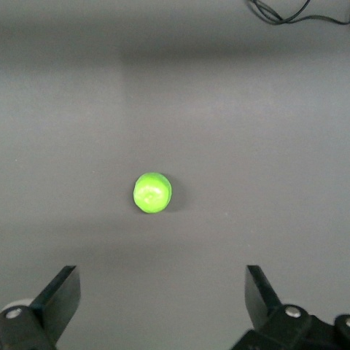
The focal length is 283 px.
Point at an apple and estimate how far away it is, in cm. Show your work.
Position in the image: (152, 193)
Endpoints: (152, 172), (152, 213)
Size in the image = 213 - 172 = 41 px
True size ≈ 7.8 cm
Depth = focal length * true size / size in the image = 283 * 7.8 / 41 = 53.8 cm
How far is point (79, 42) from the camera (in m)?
0.548
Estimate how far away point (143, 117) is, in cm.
56.6
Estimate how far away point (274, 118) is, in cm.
56.3
